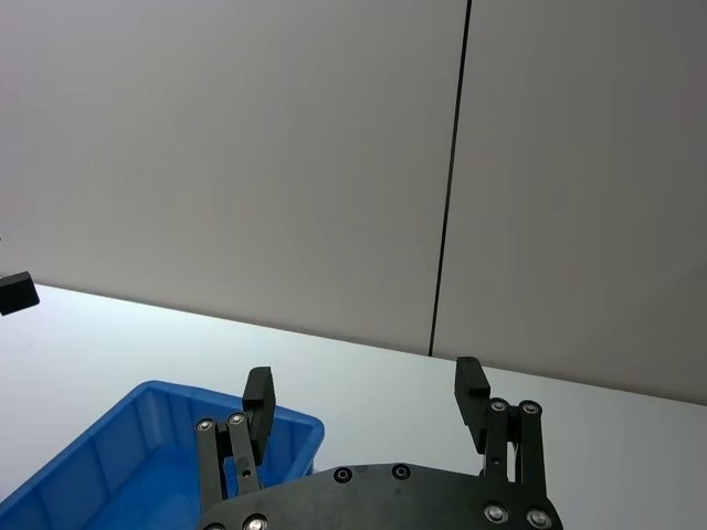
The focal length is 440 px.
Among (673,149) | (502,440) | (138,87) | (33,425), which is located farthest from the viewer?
(138,87)

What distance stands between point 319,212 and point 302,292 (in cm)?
11.8

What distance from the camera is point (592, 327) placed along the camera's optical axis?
49.8 cm

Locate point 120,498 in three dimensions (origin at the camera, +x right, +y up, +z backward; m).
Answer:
(-0.193, -0.196, -0.362)

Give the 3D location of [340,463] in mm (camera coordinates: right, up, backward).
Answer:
(-10, -186, -406)

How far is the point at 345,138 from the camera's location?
0.50 metres

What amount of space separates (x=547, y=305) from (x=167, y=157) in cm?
51.3

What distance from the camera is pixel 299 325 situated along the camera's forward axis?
61.6cm

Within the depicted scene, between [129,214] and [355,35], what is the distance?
15.86 inches

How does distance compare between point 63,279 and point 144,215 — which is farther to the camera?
point 63,279

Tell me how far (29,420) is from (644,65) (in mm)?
698

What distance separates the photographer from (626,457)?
1.356 ft

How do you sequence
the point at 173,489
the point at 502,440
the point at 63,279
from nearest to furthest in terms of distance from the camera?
1. the point at 502,440
2. the point at 173,489
3. the point at 63,279

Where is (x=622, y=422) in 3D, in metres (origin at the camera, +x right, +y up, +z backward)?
(0.287, -0.166, -0.456)

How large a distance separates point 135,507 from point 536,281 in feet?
1.49

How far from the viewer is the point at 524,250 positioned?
0.49 m

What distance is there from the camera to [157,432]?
405mm

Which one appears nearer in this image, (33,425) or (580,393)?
(33,425)

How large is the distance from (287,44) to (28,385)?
0.49 metres

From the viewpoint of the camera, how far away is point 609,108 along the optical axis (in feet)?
1.35

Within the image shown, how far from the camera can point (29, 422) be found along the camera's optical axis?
44.8cm

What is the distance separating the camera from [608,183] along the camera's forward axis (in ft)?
1.43
